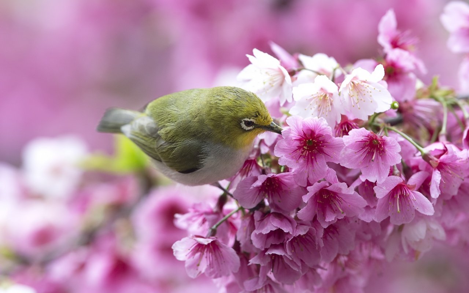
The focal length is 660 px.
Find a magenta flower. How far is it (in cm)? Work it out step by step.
Position in the image: (269, 190)
Endpoints: (235, 190), (305, 192)
Size in pixels = sqrt((305 - 235)**2 + (192 - 190)**2) = 70 px
Actual size ~ 3.4 cm
Distance from the camera = focal length * actual size / size in pixels = 660 * 3.4 / 70 = 32.1 cm
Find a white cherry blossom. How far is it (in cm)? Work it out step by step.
Position in the image: (266, 78)
Endpoints: (246, 55), (291, 100)
Size in pixels = sqrt((291 - 246)**2 + (100 - 55)**2) = 64 px
Actual size ~ 3.3 cm
Distance from the camera = focal length * actual size / size in pixels = 660 * 3.3 / 64 = 34.0 cm
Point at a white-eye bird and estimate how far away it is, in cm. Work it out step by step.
Position in the image: (194, 131)
Endpoints: (97, 130), (280, 128)
Size in pixels = sqrt((280 - 97)**2 + (130 - 128)**2) = 183 px
Actual size ~ 10.2 cm
Distance from the camera = focal length * actual size / size in pixels = 660 * 10.2 / 183 = 36.8 cm
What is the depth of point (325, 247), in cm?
32.3
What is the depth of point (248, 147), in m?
0.35
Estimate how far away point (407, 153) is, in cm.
32.7
